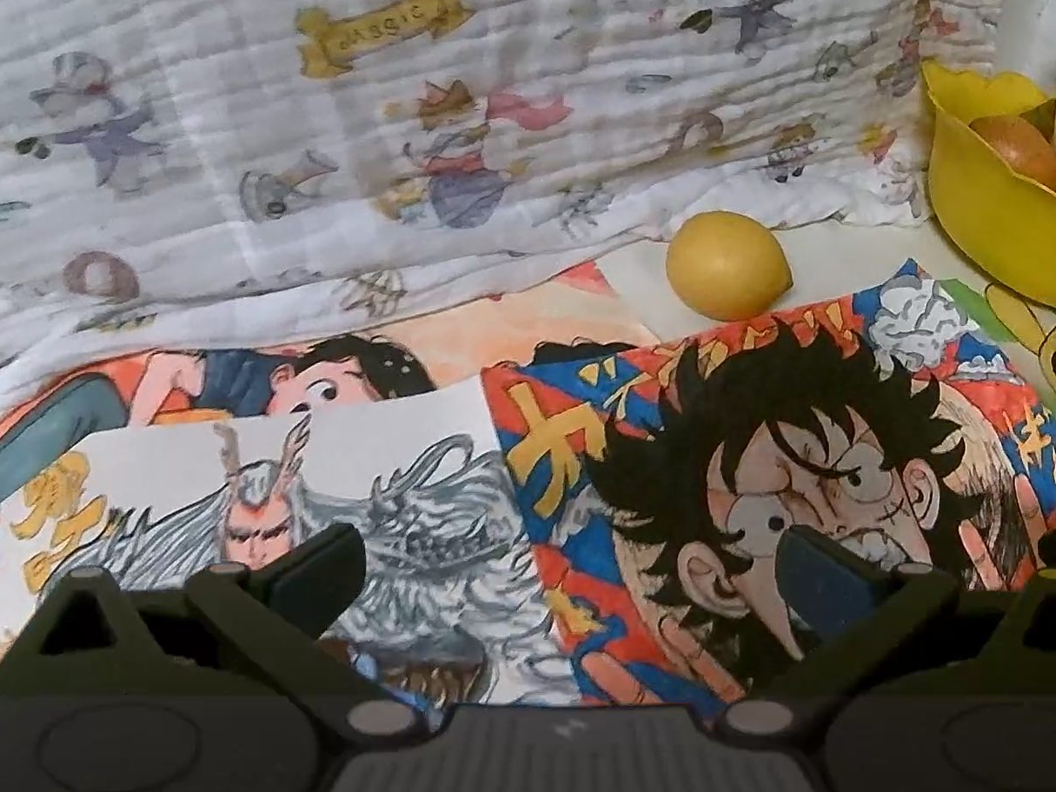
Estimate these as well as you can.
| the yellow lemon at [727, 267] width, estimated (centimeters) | 6 |
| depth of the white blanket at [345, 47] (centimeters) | 22 |
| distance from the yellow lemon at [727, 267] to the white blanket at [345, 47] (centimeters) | 20 |
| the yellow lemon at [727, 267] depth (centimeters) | 30 |
